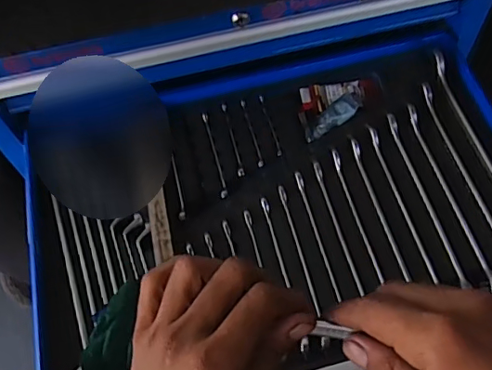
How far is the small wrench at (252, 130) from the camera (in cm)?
69.1
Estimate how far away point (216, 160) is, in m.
0.674
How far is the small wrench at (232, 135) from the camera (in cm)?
68.4
